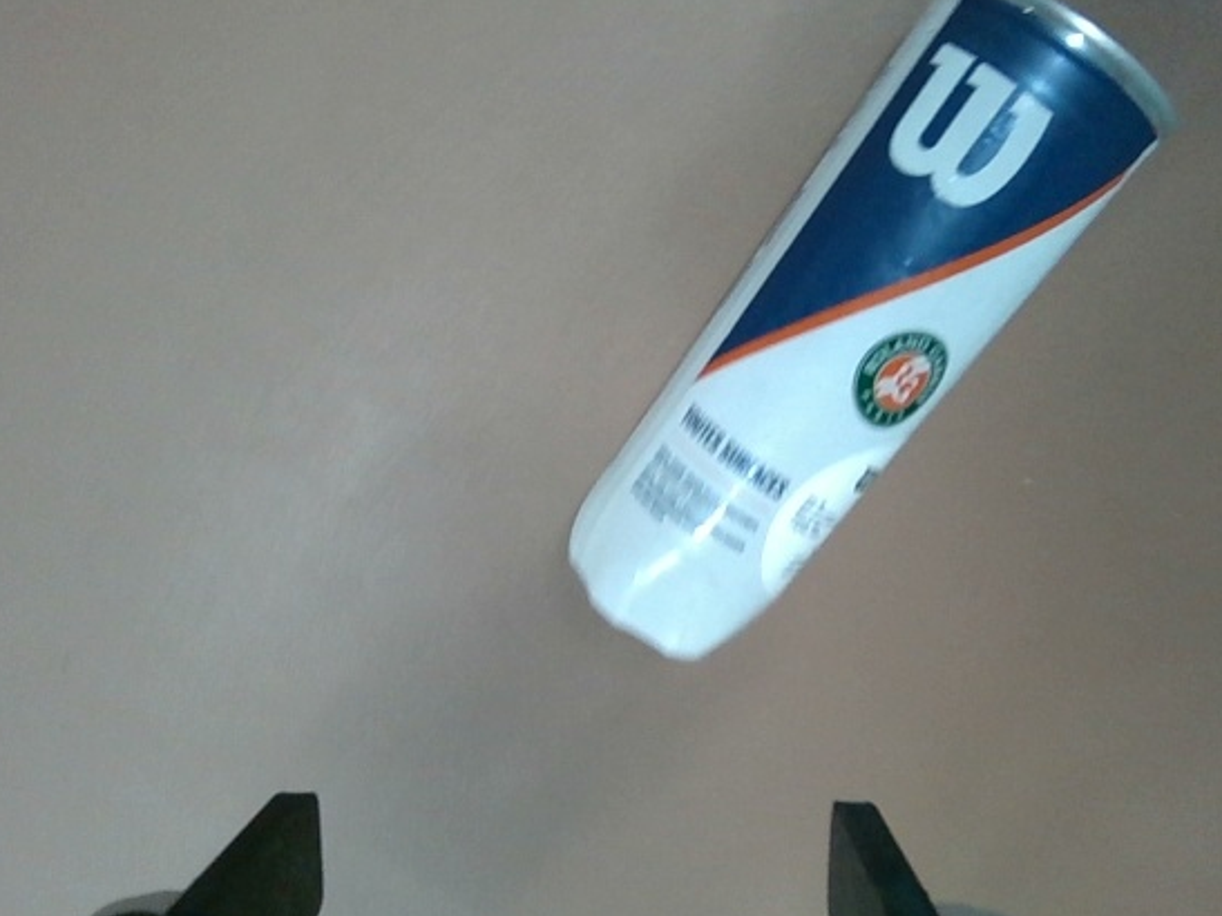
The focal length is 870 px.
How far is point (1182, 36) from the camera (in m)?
0.267
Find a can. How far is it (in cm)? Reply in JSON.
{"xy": [1008, 117], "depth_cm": 21.5}
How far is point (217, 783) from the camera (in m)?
0.417
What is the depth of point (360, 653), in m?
0.381
